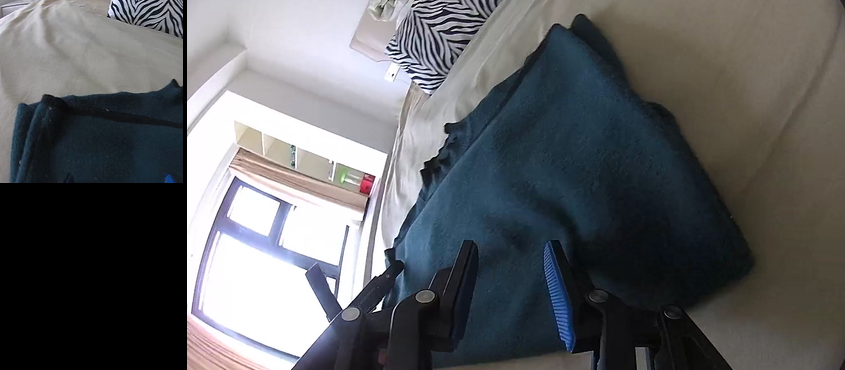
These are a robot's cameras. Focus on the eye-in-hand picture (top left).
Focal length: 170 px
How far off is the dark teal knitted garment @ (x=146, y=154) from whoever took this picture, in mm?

133 millimetres.

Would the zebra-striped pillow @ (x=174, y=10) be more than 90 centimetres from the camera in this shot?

Nope.

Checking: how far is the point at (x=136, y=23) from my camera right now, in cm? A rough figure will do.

57 centimetres.

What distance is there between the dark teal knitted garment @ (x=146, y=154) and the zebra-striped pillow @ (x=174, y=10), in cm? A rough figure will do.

59 centimetres.

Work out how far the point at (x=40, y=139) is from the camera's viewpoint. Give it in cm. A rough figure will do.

14 centimetres.

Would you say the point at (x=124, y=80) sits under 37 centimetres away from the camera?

Yep.

